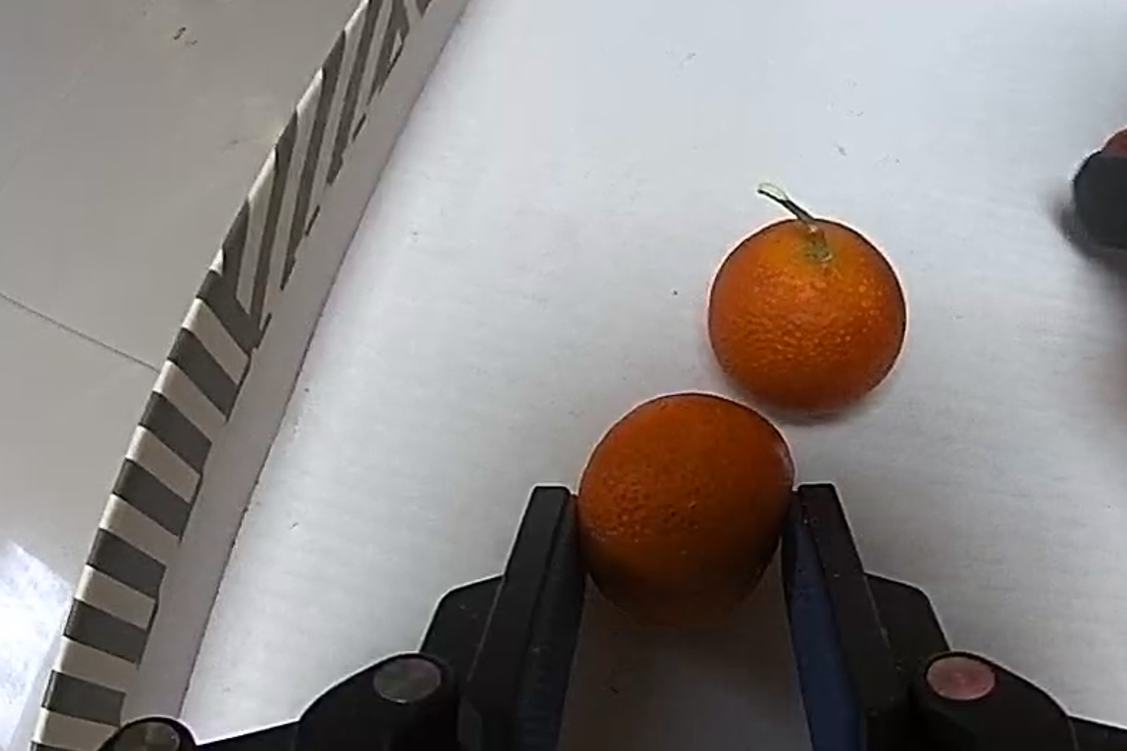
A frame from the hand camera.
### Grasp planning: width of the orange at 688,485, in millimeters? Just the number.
27

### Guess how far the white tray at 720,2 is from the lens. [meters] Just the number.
0.203

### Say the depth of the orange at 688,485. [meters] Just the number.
0.109

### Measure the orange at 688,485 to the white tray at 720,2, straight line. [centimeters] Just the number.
13.2

